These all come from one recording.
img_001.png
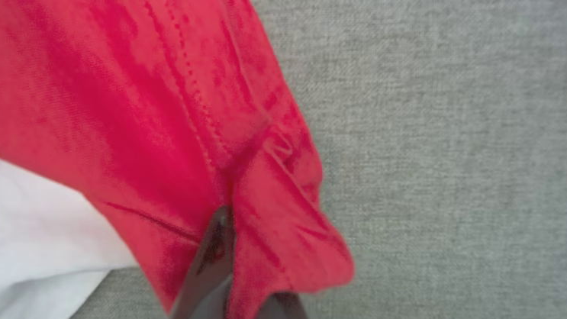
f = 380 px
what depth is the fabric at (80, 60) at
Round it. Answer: About 10 centimeters from the camera.
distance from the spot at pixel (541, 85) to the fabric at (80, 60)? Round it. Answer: About 13 centimeters, straight-line.
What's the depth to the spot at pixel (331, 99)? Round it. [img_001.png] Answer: Estimated at 11 centimeters.
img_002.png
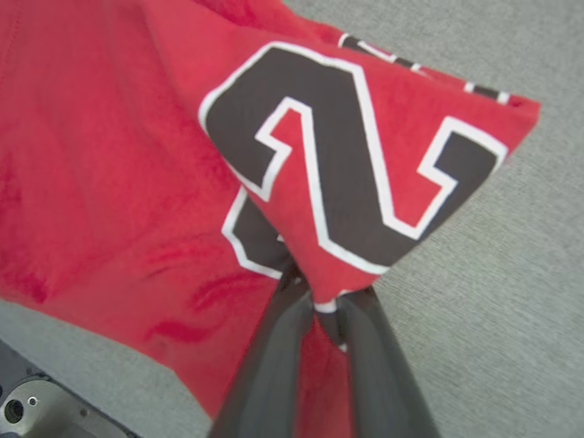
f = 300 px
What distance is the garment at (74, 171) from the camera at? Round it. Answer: The garment at (74, 171) sits about 13 centimeters away.
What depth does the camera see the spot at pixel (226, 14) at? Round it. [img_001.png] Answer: Somewhere near 10 centimeters.
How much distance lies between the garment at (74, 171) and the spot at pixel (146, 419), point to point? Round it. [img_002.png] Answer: I get 13 centimeters.
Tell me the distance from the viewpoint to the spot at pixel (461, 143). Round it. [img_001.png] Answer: 12 centimeters from the camera.
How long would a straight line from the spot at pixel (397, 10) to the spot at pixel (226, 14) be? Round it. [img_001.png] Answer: About 5 centimeters, straight-line.
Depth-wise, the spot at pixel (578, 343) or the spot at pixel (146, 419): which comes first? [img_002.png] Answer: Looks like the spot at pixel (578, 343).
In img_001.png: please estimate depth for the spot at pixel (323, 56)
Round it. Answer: The spot at pixel (323, 56) sits about 11 centimeters away.
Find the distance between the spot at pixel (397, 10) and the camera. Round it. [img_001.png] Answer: Roughly 11 centimeters.
